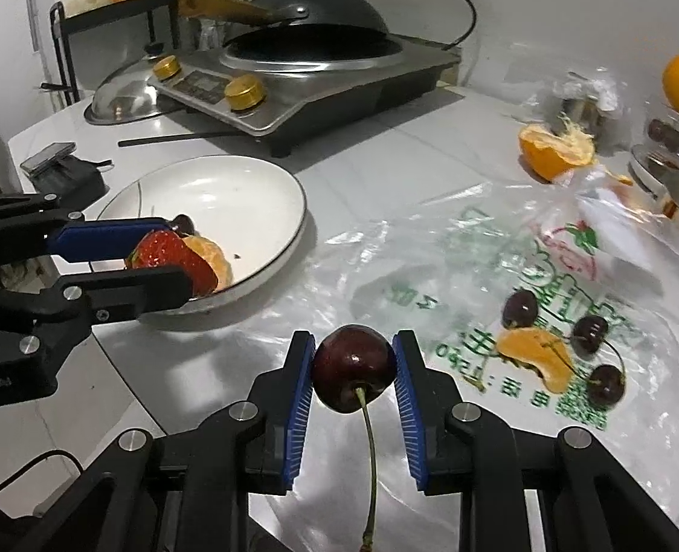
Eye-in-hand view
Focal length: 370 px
When the spot at pixel (508, 265) and the spot at pixel (229, 57) are compared by camera distance, the farther is the spot at pixel (229, 57).
Between the spot at pixel (508, 265) and the spot at pixel (229, 57), the distance is 427 mm.
From the camera's viewpoint, the closer of the spot at pixel (395, 7) and the spot at pixel (508, 264) is the spot at pixel (508, 264).
